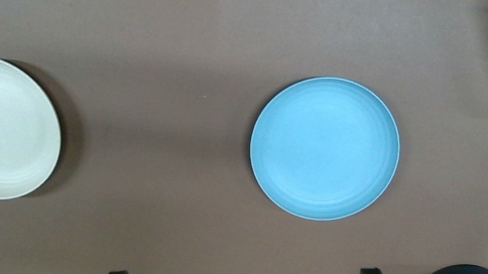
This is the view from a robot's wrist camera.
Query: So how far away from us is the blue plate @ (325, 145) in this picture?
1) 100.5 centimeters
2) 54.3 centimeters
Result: 2)
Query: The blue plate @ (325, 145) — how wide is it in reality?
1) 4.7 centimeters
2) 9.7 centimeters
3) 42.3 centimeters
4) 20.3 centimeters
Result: 4)
